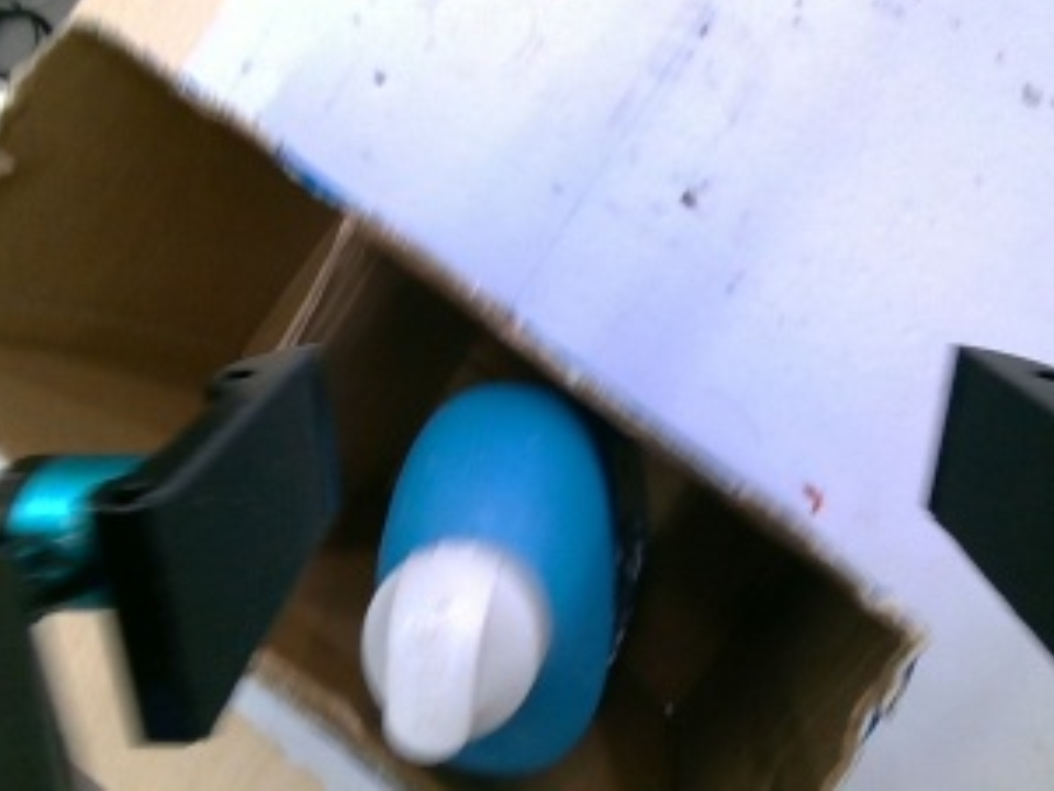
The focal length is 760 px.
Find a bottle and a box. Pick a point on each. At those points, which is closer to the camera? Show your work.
Bottle: at (488, 624), depth ≈ 12.9 cm
Box: at (127, 257), depth ≈ 25.2 cm
Compare the depths: 12.9 < 25.2
Closer: bottle
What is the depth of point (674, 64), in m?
0.330
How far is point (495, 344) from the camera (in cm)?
33.4
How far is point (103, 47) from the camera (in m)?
0.196
